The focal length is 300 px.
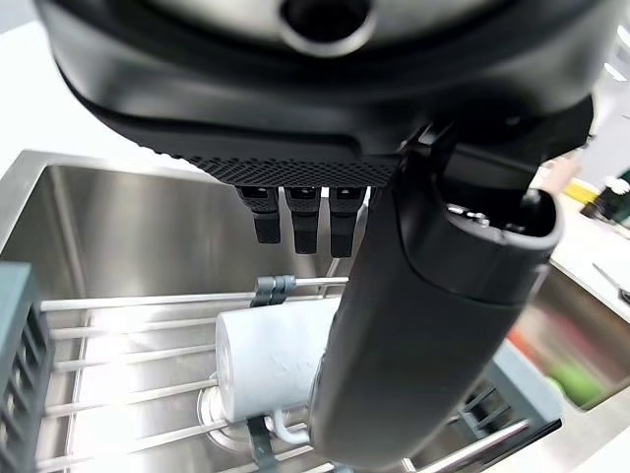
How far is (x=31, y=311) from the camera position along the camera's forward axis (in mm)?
182

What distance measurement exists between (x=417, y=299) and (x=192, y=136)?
0.057 meters

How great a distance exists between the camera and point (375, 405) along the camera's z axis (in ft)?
0.261

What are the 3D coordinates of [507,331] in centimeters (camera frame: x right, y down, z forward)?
(3.7, 1.7, 6.3)

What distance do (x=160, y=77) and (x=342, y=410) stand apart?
0.087 m

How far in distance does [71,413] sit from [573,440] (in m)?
0.338

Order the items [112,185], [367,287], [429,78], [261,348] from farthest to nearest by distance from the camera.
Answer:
[112,185]
[261,348]
[367,287]
[429,78]

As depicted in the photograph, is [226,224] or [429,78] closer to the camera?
[429,78]

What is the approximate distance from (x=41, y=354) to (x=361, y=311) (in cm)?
24.3

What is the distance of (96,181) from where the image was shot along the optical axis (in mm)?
297

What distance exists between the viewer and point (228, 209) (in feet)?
1.199

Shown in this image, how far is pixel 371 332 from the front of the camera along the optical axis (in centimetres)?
6.9

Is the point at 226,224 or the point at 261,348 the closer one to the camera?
the point at 261,348

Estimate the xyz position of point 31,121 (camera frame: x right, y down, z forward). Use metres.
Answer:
(-0.316, -0.135, 0.315)

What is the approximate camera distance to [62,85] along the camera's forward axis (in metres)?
0.412

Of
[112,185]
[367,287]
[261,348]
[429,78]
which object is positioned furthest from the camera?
[112,185]

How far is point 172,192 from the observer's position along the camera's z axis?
33.3 cm

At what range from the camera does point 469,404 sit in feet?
0.931

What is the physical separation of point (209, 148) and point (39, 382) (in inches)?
9.11

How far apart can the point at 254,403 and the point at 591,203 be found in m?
0.975

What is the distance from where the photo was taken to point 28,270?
7.06 inches

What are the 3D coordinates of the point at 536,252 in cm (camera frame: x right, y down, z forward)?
(3.7, 0.1, 5.4)

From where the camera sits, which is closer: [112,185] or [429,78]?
[429,78]
